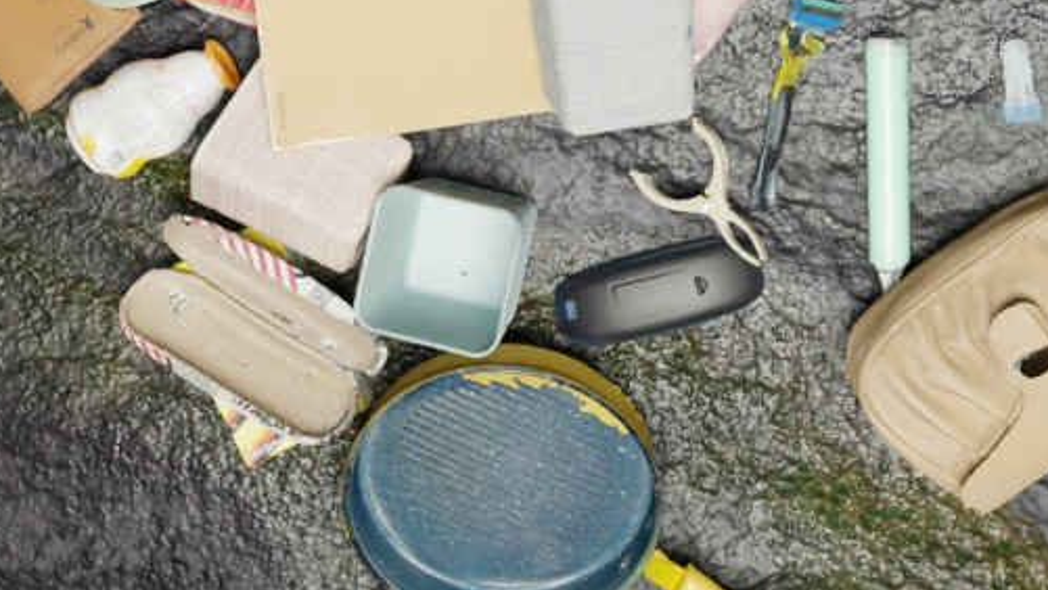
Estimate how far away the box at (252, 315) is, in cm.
118.9
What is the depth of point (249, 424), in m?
1.228
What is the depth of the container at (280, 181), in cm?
120.0
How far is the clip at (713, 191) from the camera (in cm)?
120.7
